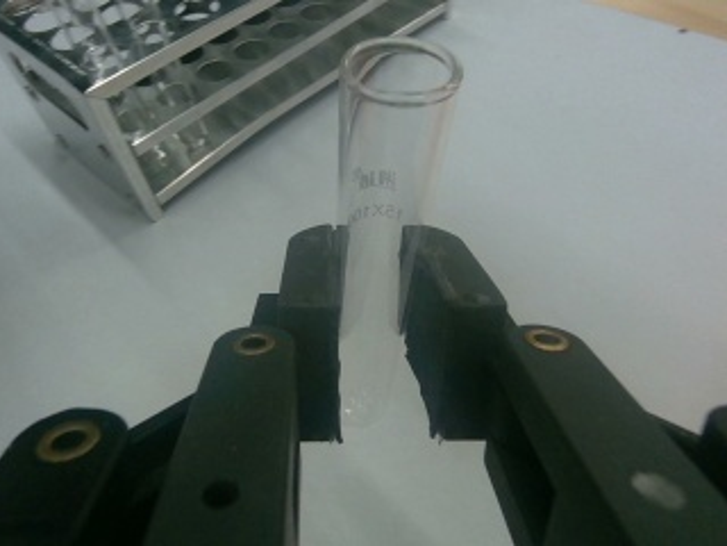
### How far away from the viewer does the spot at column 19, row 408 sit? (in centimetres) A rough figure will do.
18 centimetres

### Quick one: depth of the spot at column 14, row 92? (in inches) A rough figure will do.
12 inches

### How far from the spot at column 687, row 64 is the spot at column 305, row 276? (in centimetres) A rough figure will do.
31 centimetres

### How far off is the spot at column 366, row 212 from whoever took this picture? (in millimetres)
75 millimetres

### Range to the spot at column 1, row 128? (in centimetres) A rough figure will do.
28 centimetres

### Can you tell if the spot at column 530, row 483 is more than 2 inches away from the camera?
yes

